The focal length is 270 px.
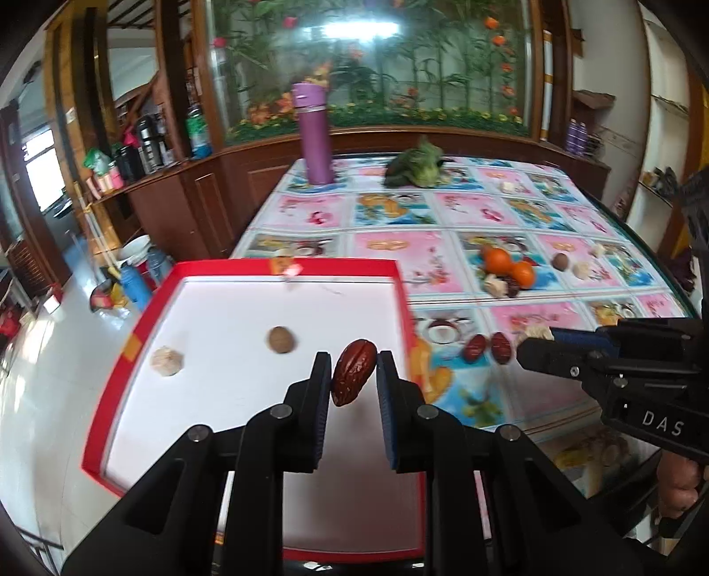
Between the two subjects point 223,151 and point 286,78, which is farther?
point 223,151

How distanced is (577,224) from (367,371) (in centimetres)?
54.7

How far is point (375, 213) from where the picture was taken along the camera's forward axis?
42.3 cm

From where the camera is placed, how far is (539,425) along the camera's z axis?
0.159 meters

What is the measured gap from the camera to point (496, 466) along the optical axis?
0.057 metres

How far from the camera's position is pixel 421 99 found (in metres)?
1.125

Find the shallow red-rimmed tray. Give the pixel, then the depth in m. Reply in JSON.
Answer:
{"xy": [134, 344], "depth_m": 0.201}

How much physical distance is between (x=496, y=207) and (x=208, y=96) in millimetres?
1429

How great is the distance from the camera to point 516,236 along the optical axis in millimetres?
355

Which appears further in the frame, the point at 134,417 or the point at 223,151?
the point at 223,151

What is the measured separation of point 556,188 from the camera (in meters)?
0.512

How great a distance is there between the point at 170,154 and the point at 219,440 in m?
1.734

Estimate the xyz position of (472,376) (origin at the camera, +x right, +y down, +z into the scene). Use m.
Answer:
(0.101, 0.070, 0.204)

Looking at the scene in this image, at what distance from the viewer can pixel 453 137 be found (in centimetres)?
116.0

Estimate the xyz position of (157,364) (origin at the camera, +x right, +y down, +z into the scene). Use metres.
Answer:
(-0.170, 0.064, 0.188)

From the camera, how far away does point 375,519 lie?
0.127m

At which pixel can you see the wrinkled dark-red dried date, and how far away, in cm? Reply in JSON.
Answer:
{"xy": [353, 372], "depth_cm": 11.4}

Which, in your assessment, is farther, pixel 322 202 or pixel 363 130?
pixel 363 130

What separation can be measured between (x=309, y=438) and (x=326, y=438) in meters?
0.116
